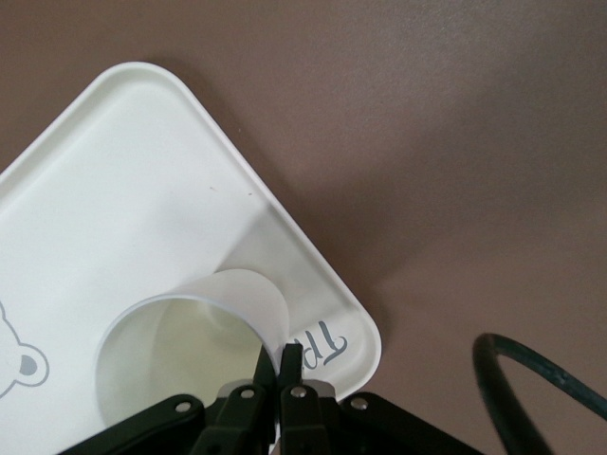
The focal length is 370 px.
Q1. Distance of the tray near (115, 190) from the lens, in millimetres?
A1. The range from the camera to the tray near (115, 190) is 207 millimetres.

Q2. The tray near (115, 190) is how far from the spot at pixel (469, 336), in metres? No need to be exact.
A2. Measured point to point, the spot at pixel (469, 336) and the tray near (115, 190) are 0.22 metres apart.

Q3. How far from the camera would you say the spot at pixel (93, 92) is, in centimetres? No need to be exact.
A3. The camera sees the spot at pixel (93, 92) at a depth of 19 centimetres.

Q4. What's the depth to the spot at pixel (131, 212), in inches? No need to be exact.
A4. The estimated depth of the spot at pixel (131, 212) from the camera is 8 inches.

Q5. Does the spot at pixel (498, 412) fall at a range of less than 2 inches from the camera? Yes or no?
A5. No

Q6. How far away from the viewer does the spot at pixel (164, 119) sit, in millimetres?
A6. The spot at pixel (164, 119) is at a depth of 196 millimetres.

